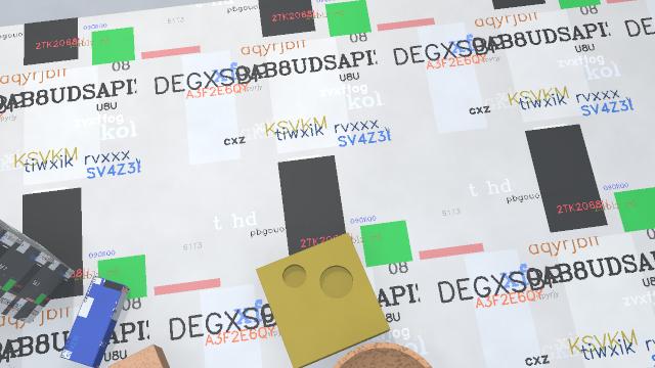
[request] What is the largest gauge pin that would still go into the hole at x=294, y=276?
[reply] 2.2 cm.
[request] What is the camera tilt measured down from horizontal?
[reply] 71°.
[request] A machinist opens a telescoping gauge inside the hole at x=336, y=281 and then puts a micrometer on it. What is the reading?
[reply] 3.1 cm.
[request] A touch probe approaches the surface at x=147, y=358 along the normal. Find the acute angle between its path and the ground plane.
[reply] 90°.
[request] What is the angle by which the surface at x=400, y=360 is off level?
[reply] 63°.
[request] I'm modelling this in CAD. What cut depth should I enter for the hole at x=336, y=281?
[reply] 0.6 cm.
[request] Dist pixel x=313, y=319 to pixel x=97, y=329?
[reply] 19.2 cm.
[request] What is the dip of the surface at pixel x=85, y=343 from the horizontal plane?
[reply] 0°.
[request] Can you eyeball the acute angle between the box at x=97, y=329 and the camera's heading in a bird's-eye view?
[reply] 17°.
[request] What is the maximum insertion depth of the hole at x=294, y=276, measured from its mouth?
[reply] 0.7 cm.
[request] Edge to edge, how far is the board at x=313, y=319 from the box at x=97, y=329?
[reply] 11.9 cm.
